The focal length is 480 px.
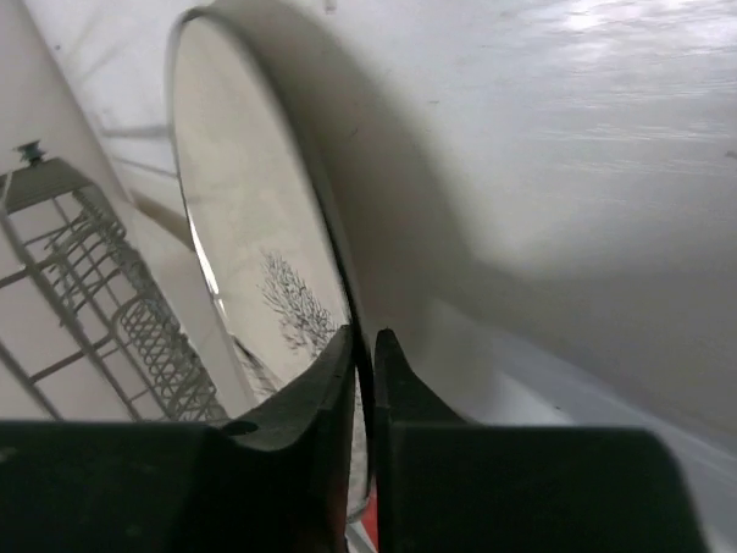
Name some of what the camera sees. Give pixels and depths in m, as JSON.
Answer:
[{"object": "cream plate", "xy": [247, 194], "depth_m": 0.215}]

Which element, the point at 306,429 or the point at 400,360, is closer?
the point at 306,429

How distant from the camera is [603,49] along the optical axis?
0.075 meters

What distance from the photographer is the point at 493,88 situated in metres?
0.095

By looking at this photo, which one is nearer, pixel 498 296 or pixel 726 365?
pixel 726 365

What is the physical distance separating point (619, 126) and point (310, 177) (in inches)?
4.19

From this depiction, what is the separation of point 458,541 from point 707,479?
0.328 feet

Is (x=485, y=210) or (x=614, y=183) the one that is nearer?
(x=614, y=183)

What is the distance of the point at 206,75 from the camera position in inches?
7.57

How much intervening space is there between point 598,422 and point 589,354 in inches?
0.86

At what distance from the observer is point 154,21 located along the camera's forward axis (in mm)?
241

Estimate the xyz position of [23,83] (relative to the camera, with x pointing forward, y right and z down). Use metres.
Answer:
(0.619, -0.438, -0.245)

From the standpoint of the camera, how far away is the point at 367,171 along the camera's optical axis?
14.9cm

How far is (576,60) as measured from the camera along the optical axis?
0.259 ft

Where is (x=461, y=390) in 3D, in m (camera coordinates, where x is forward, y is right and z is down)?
(0.167, 0.033, 0.040)

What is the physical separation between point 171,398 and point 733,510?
39.1 centimetres

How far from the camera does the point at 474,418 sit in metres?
0.171

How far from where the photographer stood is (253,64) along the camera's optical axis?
0.163m
